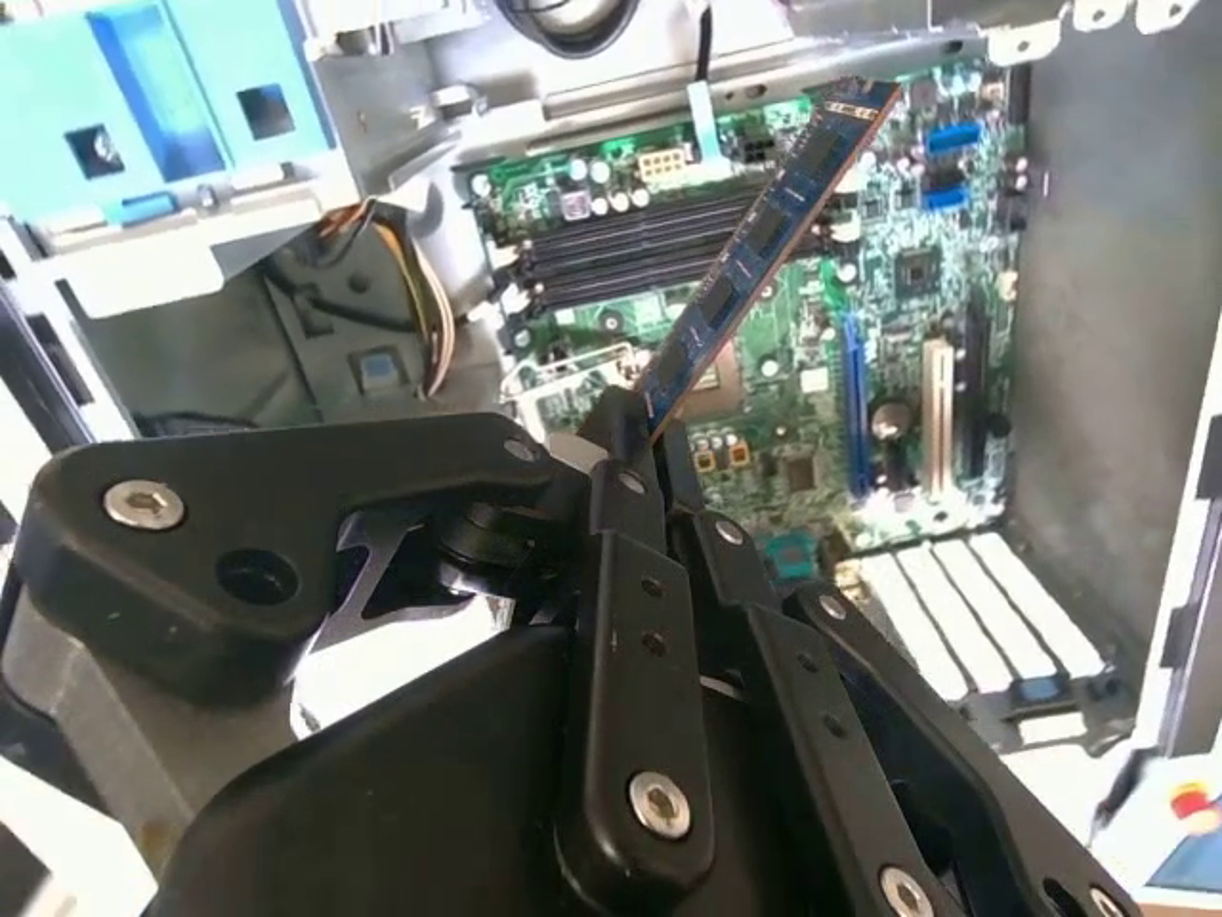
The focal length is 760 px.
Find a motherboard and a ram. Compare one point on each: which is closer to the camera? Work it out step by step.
Motherboard: at (900, 266), depth ≈ 35.3 cm
Ram: at (764, 241), depth ≈ 14.2 cm
Depths: 14.2 < 35.3
Answer: ram
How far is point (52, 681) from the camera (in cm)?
6.7
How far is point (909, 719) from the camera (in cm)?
9.5
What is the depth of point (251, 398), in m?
0.314
